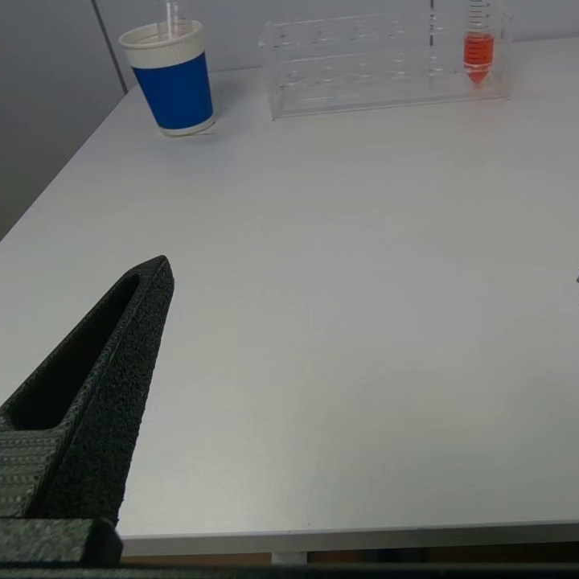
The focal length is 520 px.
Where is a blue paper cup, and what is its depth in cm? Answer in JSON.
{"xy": [166, 61], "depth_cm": 47.7}
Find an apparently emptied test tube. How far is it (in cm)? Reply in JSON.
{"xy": [478, 30], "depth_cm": 50.1}
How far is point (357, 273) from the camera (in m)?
0.332
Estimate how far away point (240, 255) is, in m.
0.361
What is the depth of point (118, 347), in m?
0.091
